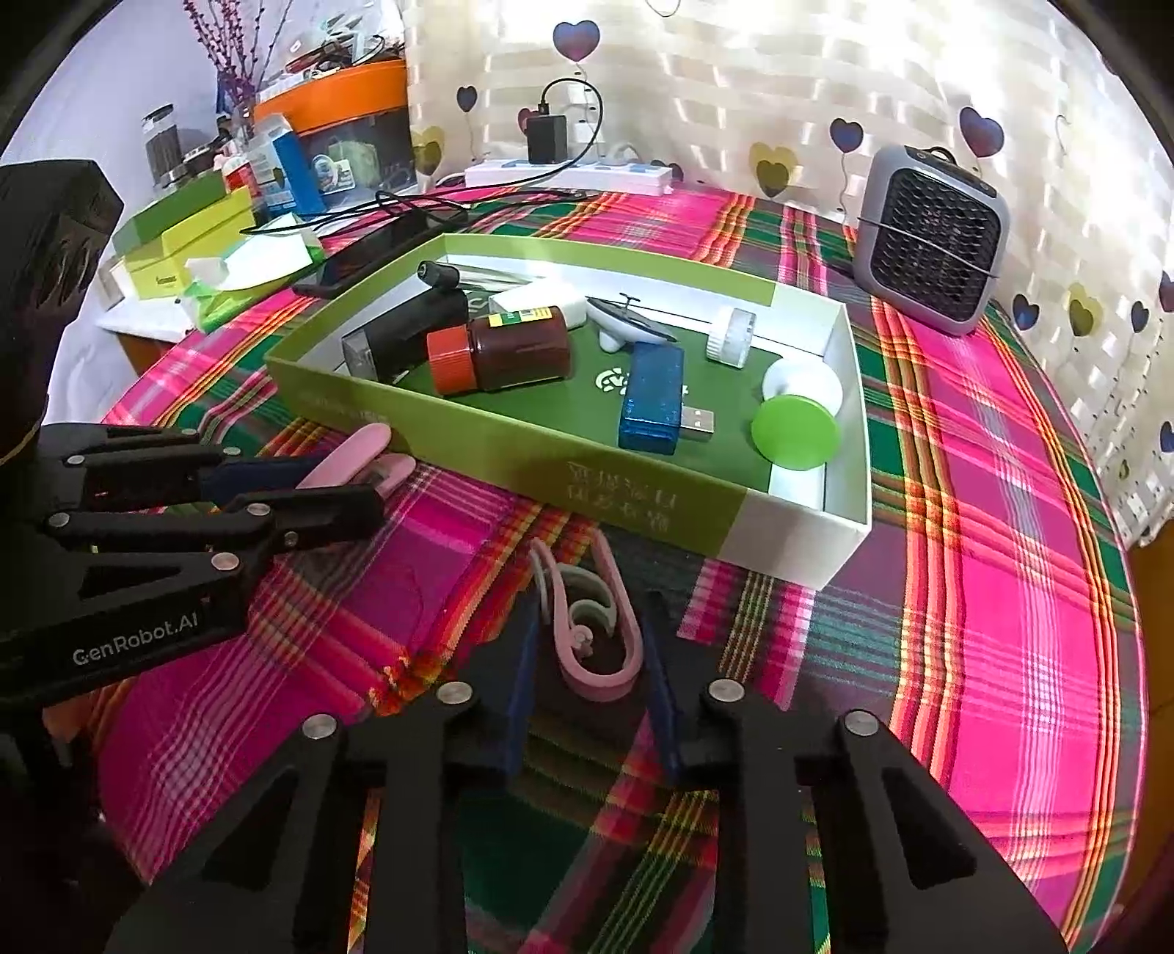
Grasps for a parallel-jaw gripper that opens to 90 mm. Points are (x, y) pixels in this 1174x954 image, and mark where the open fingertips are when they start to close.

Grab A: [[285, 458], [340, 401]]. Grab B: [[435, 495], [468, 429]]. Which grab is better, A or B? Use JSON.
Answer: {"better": "B", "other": "off_balance"}

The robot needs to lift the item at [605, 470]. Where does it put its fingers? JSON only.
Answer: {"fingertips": [[688, 426], [890, 473]]}

